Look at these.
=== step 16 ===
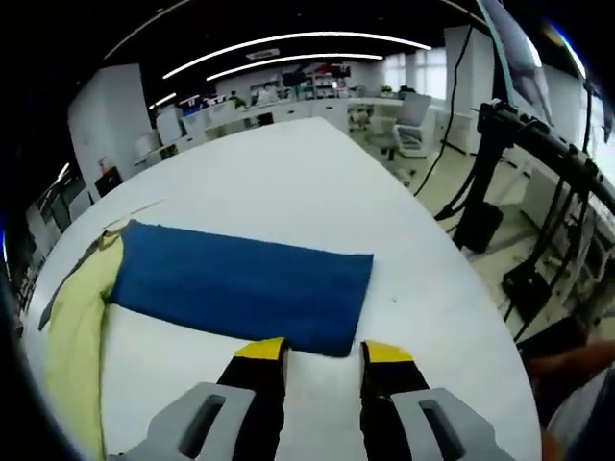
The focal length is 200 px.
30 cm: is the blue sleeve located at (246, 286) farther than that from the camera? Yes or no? no
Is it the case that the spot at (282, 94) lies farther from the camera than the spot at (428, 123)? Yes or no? yes
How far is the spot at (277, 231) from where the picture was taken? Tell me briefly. It's 21.6 cm away.
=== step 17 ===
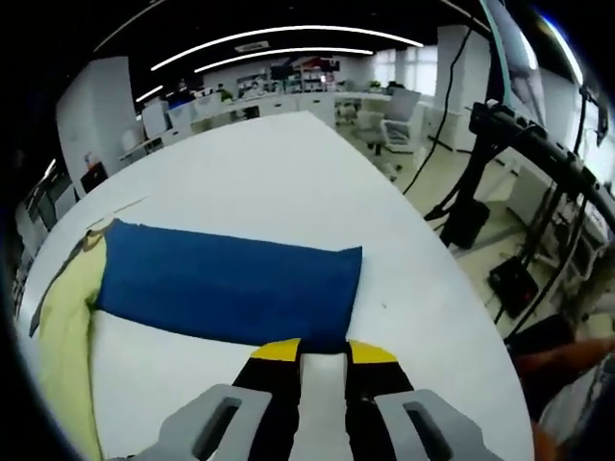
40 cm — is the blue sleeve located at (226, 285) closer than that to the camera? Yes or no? yes
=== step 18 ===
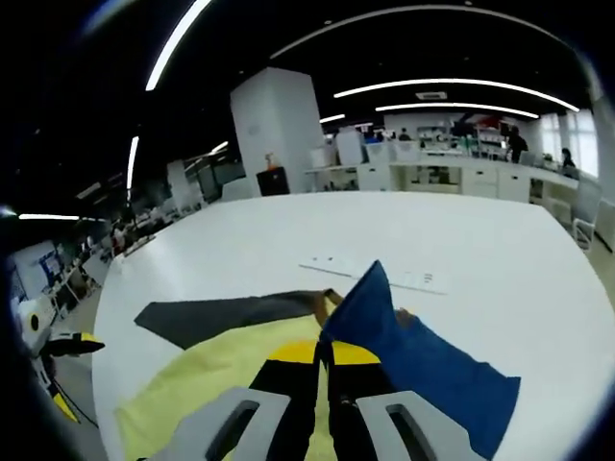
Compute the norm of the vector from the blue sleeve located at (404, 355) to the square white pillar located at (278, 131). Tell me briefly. roughly 286.9 cm
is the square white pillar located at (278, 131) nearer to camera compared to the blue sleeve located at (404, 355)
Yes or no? no
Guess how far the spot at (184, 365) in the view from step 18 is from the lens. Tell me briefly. Close to 21.3 cm.
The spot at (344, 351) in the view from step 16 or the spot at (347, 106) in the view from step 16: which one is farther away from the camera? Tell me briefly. The spot at (347, 106) in the view from step 16 is farther.
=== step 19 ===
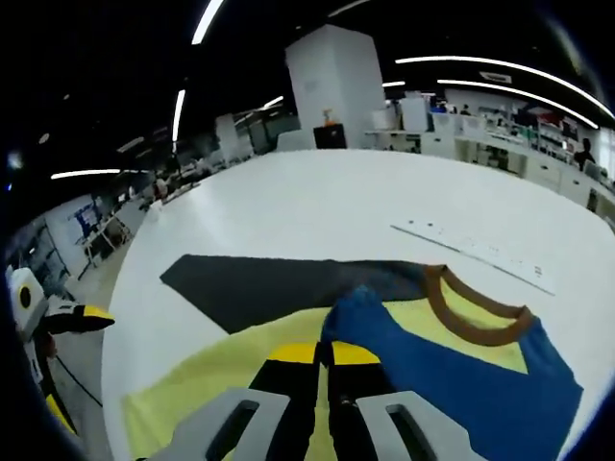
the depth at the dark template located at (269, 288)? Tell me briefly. It's about 24.9 cm away.
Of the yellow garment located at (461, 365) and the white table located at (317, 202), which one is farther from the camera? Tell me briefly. The white table is more distant.
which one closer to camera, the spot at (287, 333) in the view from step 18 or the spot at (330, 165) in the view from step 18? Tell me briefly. That's the spot at (287, 333) in the view from step 18.
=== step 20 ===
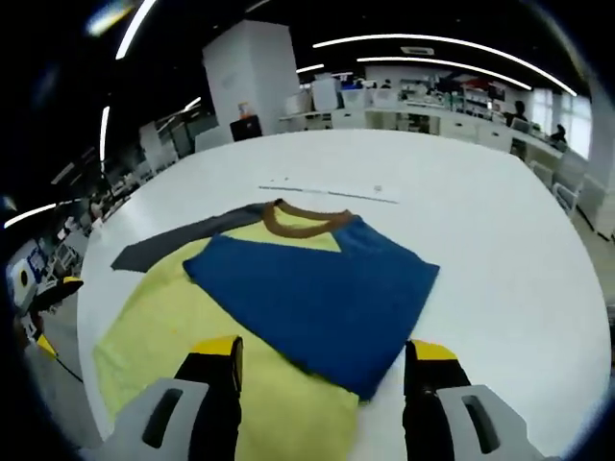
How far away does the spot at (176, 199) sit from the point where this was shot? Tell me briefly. Around 52.7 cm.
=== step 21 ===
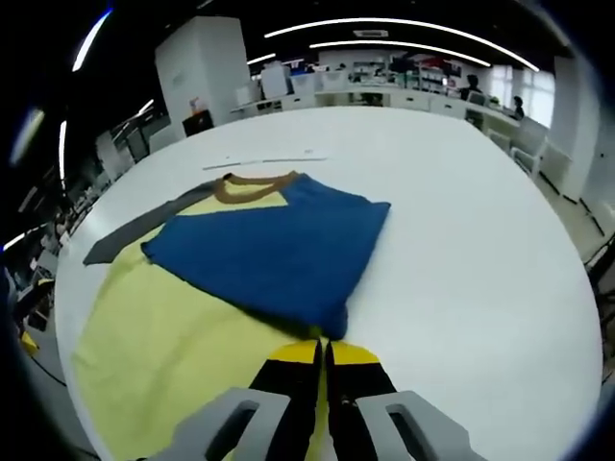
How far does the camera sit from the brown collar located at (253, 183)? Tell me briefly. I'd say 27.9 cm.
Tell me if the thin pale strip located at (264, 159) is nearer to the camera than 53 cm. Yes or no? yes
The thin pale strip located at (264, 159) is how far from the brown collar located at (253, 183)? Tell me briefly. Straight line: 10.3 cm.
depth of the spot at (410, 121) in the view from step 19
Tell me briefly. About 173.1 cm from the camera.
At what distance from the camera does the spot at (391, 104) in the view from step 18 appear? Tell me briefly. About 498.9 cm from the camera.
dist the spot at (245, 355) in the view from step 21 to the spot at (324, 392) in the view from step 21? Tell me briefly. Roughly 5.8 cm in a straight line.
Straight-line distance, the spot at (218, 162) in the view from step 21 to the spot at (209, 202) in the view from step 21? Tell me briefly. Straight line: 20.4 cm.
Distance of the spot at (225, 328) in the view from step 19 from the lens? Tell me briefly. Looks like 20.6 cm.
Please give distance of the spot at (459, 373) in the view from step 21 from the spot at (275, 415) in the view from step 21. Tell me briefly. Roughly 11.8 cm in a straight line.
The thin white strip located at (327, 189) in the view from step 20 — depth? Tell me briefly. Close to 35.7 cm.
